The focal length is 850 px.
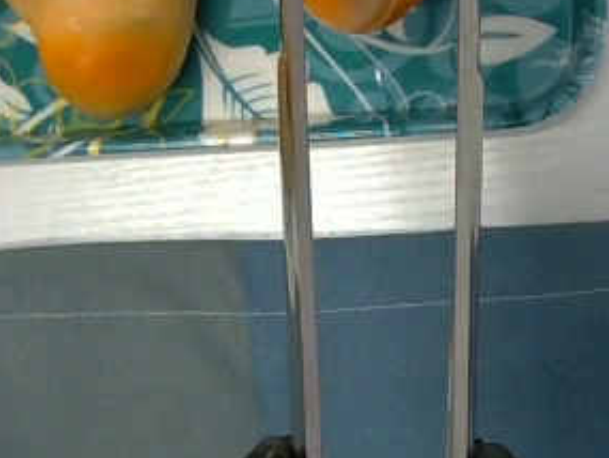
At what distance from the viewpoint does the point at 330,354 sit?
0.237m

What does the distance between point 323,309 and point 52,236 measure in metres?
0.085

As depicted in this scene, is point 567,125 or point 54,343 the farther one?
point 54,343

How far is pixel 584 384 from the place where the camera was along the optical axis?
0.721 ft

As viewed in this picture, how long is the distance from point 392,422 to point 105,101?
11.5 centimetres

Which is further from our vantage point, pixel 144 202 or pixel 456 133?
pixel 144 202

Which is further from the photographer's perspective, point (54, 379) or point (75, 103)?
point (54, 379)

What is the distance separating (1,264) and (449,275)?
13.4 cm

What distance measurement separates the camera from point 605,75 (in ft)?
0.721

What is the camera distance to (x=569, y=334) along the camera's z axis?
0.724 feet

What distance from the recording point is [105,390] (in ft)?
0.832

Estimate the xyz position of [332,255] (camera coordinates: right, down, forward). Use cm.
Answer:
(0.8, 0.8, 23.6)

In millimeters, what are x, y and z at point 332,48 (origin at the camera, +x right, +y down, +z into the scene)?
(8, -48, 235)

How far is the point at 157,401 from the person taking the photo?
250 millimetres

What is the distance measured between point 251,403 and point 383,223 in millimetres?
64

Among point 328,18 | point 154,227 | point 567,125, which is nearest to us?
point 328,18

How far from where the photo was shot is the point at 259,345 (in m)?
0.242

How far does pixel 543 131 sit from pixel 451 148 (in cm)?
2.5

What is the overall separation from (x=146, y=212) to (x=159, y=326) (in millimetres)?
33

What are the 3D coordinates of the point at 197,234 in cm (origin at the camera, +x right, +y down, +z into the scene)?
(-3.0, 0.2, 24.7)

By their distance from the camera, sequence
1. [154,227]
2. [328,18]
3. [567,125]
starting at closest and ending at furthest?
[328,18] < [567,125] < [154,227]

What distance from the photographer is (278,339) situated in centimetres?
24.0

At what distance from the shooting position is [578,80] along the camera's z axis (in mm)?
219
